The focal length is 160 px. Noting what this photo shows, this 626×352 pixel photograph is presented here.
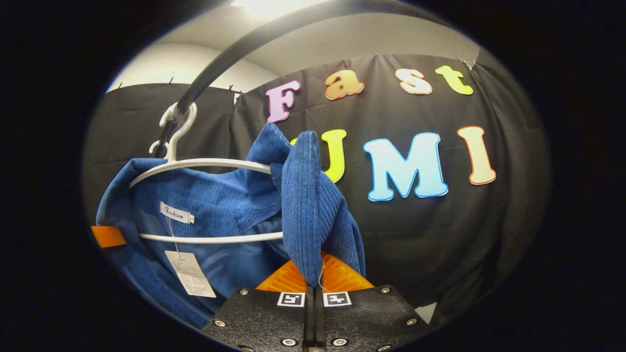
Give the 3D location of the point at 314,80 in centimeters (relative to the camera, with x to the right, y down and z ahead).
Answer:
(0.7, -74.3, 83.4)

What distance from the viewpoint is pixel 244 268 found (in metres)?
0.153

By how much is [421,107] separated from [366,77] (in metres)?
0.374

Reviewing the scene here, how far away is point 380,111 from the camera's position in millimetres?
643

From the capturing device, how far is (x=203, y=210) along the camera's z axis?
145mm

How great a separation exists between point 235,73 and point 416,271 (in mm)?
2770

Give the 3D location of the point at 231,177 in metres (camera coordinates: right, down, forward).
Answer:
(-0.109, -0.004, 0.186)

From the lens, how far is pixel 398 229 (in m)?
0.572

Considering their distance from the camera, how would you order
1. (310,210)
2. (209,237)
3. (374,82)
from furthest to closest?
1. (374,82)
2. (209,237)
3. (310,210)

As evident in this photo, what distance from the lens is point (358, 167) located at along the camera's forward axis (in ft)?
2.318

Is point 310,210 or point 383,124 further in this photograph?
point 383,124

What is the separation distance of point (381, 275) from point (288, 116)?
1.157 meters

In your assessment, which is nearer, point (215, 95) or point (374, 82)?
point (374, 82)

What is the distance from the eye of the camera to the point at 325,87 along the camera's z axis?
80.4 centimetres

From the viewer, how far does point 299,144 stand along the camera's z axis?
10.9 cm

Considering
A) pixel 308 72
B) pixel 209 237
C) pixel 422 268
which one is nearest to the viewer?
pixel 209 237

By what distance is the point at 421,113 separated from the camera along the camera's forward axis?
535mm

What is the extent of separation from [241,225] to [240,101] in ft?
4.563

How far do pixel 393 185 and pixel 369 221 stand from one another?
0.682ft

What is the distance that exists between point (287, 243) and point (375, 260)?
685 millimetres

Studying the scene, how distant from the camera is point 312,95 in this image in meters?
0.849

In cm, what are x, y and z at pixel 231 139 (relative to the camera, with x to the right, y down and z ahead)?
(-63.9, -35.5, 106.1)

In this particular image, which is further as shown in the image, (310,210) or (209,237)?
(209,237)
